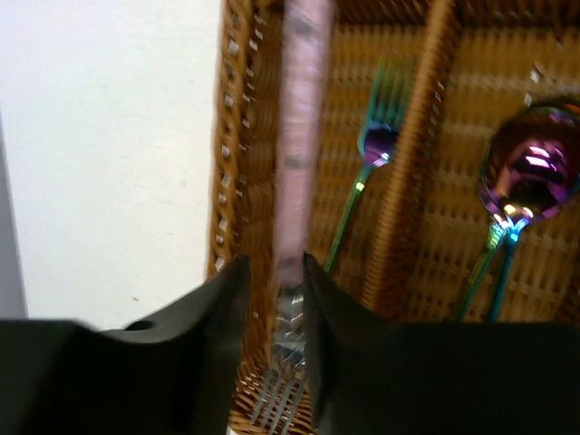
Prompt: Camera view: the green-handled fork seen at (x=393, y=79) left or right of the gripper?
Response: right

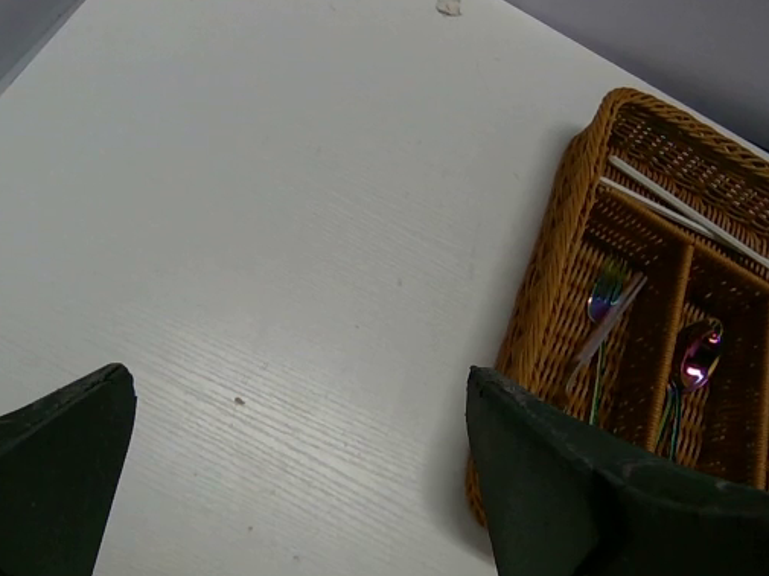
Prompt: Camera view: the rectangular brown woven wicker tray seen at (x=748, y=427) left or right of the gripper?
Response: right

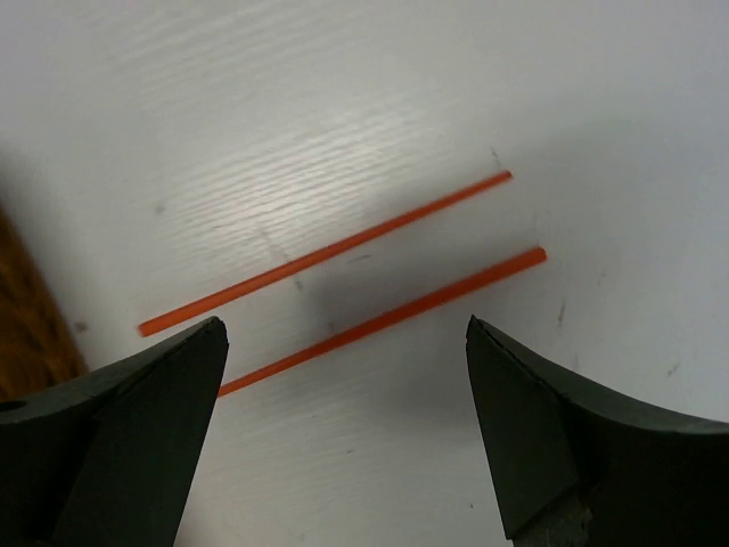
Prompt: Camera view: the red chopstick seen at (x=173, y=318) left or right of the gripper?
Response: left

